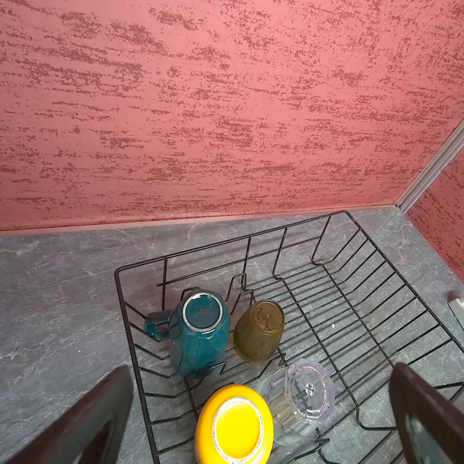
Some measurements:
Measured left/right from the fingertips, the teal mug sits 0.071 meters to the left.
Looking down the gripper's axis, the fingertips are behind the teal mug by 0.153 meters.
